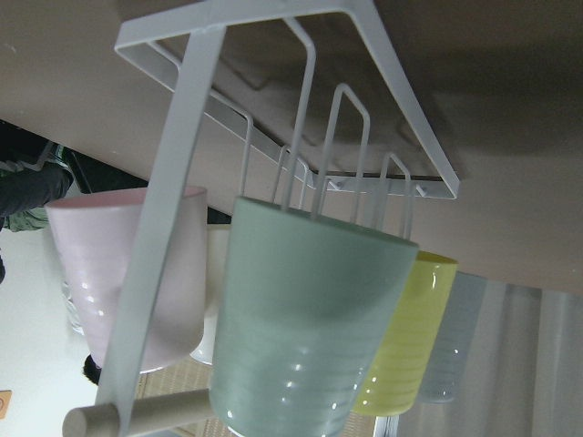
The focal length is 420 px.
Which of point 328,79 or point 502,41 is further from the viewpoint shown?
point 328,79

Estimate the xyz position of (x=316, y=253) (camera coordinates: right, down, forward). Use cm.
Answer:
(0.8, 1.0, 13.5)

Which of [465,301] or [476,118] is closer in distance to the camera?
[476,118]

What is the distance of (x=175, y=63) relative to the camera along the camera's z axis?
8.56 inches

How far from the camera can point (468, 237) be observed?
0.514 meters

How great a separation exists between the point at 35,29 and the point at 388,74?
0.200 metres

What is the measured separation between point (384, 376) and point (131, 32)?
206 mm

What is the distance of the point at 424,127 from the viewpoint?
9.37 inches

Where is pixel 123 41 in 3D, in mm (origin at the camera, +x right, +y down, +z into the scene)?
(-82, -87, 206)

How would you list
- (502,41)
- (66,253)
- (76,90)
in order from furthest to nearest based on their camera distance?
(76,90)
(66,253)
(502,41)

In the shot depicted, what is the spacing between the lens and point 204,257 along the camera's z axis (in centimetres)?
22.0

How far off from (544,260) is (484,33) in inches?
19.16

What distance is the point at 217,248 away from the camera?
24.2 cm

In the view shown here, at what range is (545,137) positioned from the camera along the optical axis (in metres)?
0.231

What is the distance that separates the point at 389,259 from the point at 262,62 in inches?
5.22

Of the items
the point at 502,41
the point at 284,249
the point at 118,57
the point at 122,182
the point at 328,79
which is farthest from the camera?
the point at 122,182

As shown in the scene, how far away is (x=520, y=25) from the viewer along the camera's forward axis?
0.153m

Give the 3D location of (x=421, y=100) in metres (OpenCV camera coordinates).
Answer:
(0.067, -0.063, 0.221)

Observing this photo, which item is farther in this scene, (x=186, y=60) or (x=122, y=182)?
(x=122, y=182)

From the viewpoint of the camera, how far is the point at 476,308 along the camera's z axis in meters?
0.264

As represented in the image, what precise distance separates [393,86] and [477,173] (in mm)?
148

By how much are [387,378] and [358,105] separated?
13.6 centimetres

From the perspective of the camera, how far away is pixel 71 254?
0.611ft
